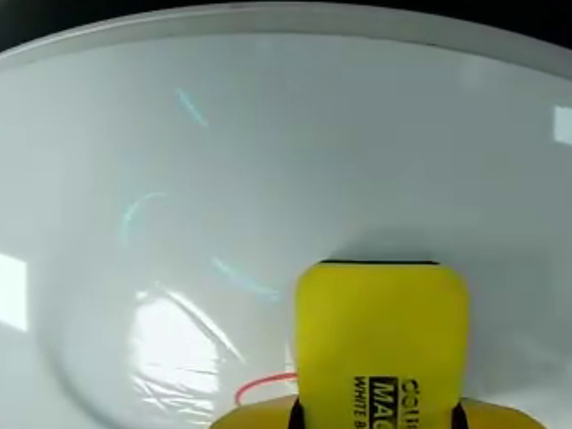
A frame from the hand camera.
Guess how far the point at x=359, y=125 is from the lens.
13 centimeters
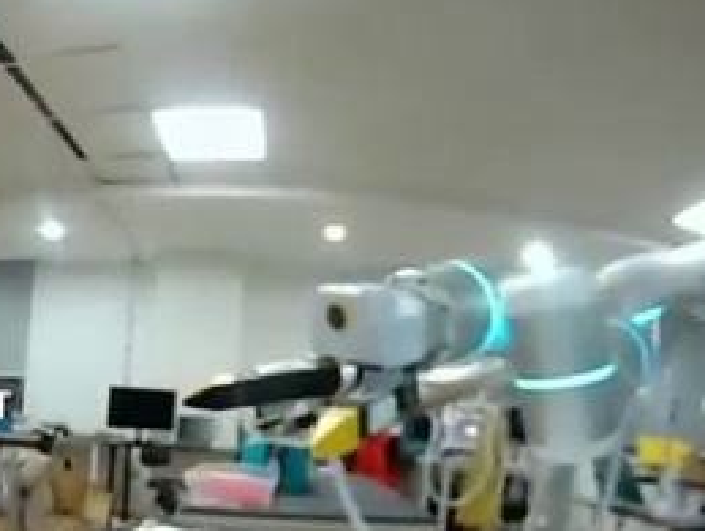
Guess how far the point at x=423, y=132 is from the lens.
335 centimeters
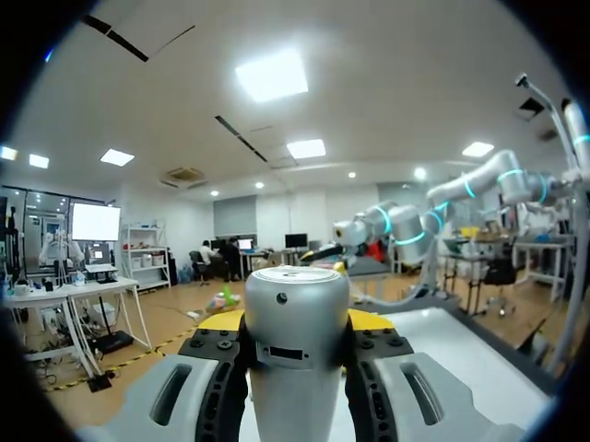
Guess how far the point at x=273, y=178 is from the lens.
445 centimeters
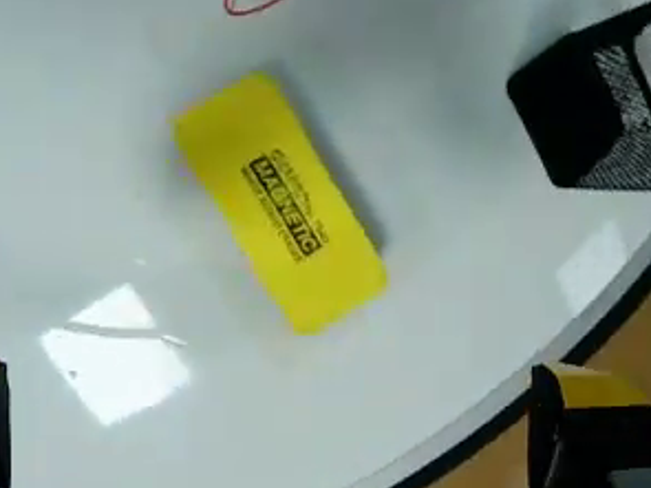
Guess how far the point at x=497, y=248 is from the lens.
24 centimeters
